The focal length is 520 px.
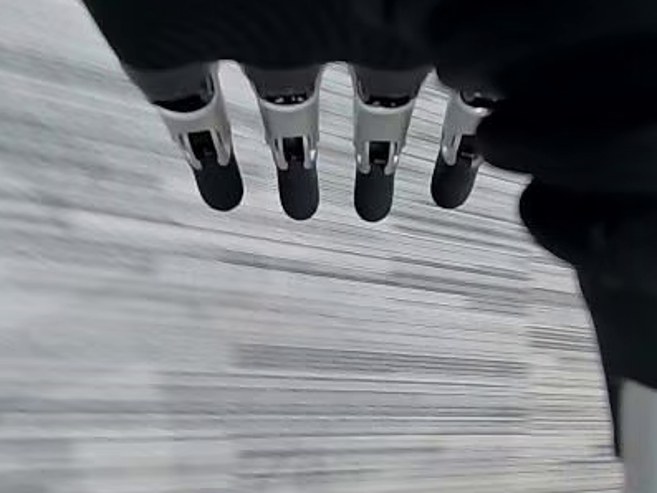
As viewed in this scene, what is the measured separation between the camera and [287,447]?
66.6cm

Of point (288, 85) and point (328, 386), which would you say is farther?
point (328, 386)

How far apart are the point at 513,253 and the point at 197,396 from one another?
0.51 meters

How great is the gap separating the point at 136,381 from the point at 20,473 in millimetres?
155

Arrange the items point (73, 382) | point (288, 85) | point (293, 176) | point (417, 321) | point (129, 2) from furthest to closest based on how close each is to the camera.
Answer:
point (417, 321)
point (73, 382)
point (293, 176)
point (288, 85)
point (129, 2)

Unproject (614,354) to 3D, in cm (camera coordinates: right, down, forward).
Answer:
(4.1, 1.5, 6.9)

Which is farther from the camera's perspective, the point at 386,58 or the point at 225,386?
the point at 225,386

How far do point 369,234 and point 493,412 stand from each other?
34.5cm

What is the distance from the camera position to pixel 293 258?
0.70 metres

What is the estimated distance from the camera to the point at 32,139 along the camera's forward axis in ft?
2.04

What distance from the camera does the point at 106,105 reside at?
647 mm

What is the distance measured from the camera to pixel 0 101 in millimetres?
620

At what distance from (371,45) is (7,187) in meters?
0.63

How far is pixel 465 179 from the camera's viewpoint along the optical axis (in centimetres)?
17.5

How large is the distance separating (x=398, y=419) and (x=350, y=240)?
0.883 ft

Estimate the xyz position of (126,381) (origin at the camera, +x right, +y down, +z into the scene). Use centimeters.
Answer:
(-23.7, 16.0, 61.5)

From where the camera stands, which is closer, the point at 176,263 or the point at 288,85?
the point at 288,85

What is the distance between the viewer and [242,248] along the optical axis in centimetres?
67.5

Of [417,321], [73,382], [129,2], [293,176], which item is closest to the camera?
[129,2]

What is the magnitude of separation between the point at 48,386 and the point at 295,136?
0.55 m

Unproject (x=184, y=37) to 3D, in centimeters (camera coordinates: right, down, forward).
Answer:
(-2.3, -3.3, 9.2)

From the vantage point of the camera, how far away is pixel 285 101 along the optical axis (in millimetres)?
157

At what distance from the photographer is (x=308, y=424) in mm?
680
